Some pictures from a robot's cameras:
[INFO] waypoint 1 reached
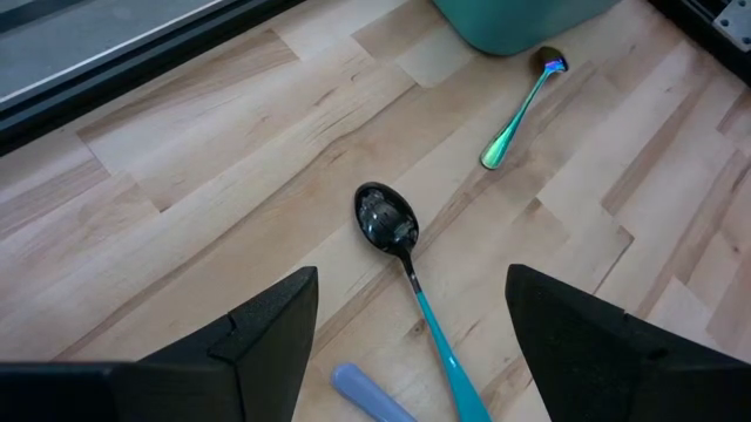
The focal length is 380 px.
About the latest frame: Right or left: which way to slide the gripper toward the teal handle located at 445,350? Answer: Right.
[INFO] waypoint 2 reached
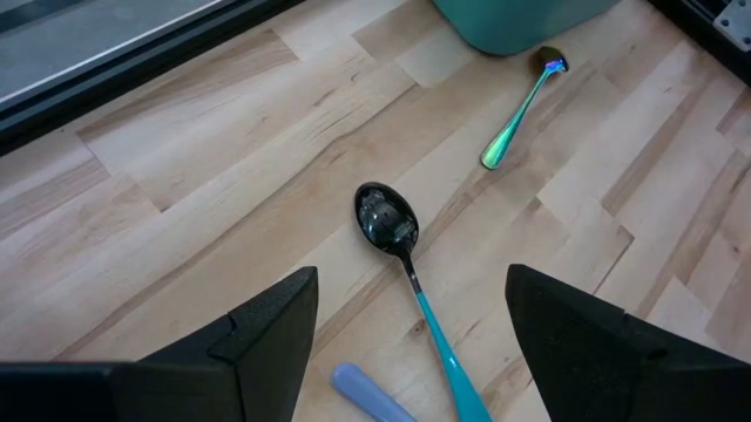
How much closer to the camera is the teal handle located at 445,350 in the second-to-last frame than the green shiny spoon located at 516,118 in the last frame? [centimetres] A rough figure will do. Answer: 8 centimetres.
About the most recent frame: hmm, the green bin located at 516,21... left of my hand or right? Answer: Right.
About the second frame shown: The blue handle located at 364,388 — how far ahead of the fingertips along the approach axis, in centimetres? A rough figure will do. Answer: Around 9 centimetres.
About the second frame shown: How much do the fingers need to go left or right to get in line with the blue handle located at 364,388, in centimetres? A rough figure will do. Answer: Left by 2 centimetres.
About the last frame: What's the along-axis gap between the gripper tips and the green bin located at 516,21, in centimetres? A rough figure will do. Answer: Around 28 centimetres.
